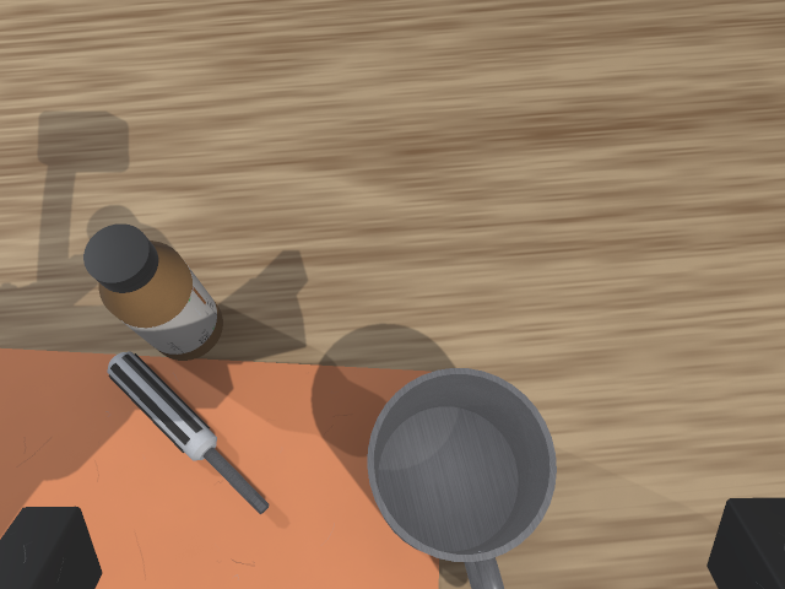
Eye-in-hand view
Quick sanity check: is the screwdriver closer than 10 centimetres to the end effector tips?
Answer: no
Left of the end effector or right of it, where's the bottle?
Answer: left
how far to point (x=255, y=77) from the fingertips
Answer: about 42.4 centimetres
